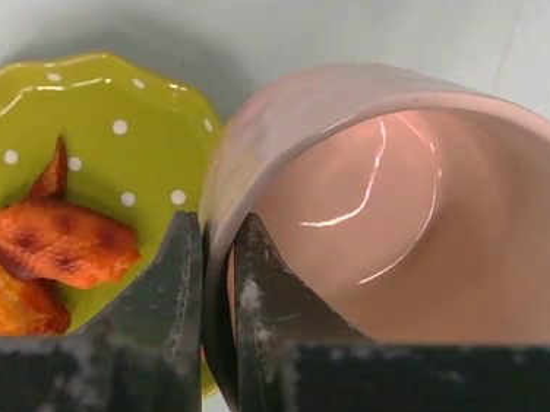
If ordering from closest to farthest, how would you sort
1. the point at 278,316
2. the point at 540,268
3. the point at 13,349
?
the point at 13,349 < the point at 278,316 < the point at 540,268

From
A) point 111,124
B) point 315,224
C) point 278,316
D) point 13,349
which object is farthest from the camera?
point 111,124

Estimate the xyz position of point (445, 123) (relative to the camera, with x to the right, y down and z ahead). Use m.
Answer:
(0.049, -0.024, 0.184)

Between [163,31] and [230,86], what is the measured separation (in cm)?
4.7

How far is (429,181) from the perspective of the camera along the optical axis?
0.641 feet

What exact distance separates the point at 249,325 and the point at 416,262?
123 millimetres

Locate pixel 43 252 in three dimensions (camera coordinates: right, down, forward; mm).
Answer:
(-111, 22, 295)

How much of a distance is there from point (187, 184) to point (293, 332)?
244 mm

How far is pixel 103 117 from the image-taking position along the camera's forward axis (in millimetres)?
317

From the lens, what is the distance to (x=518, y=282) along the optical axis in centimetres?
16.9

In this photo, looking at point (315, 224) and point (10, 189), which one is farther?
point (10, 189)

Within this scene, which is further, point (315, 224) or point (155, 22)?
point (155, 22)

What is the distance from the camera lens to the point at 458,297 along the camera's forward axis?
0.182 meters

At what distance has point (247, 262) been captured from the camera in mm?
108

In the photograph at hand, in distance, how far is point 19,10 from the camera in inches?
12.72

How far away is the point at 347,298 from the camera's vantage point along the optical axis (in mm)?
199

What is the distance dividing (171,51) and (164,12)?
0.85 inches

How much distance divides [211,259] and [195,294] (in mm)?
18

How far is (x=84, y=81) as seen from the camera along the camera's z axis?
312 millimetres

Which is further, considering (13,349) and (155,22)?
(155,22)

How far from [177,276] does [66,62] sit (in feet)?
0.775

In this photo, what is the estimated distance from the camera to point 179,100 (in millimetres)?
307

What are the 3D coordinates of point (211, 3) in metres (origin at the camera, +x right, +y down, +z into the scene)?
(-0.034, -0.107, 0.322)
